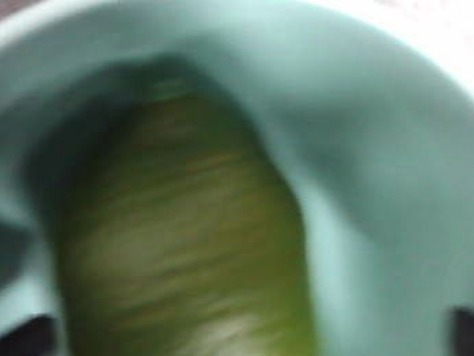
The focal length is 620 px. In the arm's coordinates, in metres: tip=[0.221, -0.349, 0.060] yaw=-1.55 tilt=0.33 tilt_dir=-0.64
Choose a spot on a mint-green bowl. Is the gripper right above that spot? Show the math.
Mint-green bowl: at (408, 177)
Where the gripper would land: (256, 327)
Offset right in the image ≈ 0.036 m
Offset up in the image ≈ 0.028 m
Image right, in the arm's axes = (cos(yaw), sin(yaw)) = (cos(-1.55), sin(-1.55)) = (0.021, -1.000)
Image up, in the arm's axes = (-sin(yaw), cos(yaw)) = (1.000, 0.021)
Move = offset right × image right + offset up × image up = 0.036 × (0.021, -1.000) + 0.028 × (1.000, 0.021) = (0.029, -0.035) m
Target = tip + move = (0.221, -0.349) + (0.029, -0.035) = (0.250, -0.384) m
Length of the move = √(0.029² + (-0.035)²) = 0.045 m
Lined up (within 0.02 m)? 0.045 ≥ 0.02, so no
